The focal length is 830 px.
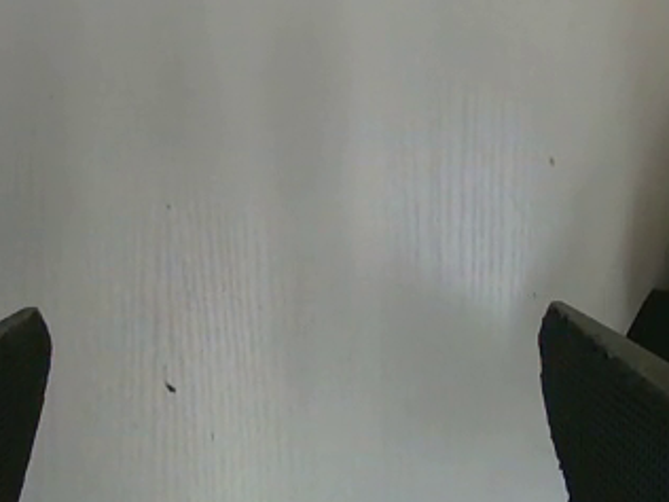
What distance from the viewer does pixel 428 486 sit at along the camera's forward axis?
344 millimetres

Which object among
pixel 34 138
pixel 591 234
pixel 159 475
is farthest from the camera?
pixel 591 234

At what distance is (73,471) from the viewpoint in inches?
10.93

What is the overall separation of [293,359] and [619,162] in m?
0.174

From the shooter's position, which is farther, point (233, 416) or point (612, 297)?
point (612, 297)

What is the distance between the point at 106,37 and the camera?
0.267 metres

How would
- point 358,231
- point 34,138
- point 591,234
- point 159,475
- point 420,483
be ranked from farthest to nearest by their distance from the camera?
point 591,234, point 420,483, point 358,231, point 159,475, point 34,138

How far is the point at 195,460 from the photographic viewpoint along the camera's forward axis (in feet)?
0.974

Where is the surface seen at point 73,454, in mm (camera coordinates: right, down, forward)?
(-88, 68, 277)

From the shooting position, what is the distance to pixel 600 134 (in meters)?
0.366

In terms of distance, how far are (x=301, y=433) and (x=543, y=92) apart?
0.171 m

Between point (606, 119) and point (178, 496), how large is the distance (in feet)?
0.780

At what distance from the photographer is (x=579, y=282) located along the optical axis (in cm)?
37.0

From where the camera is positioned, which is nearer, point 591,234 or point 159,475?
point 159,475

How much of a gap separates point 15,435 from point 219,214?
0.164 metres

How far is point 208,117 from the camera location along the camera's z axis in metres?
0.286

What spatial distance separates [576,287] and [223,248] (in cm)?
16.5

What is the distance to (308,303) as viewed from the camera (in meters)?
0.310

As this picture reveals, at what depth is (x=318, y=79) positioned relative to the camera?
0.303m

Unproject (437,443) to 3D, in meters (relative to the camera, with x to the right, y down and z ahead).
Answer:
(0.042, 0.078, 0.344)

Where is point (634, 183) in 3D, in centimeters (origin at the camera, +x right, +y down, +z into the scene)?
(13.4, -3.1, 37.8)

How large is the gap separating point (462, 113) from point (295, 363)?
119 millimetres

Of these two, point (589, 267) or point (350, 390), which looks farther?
point (589, 267)
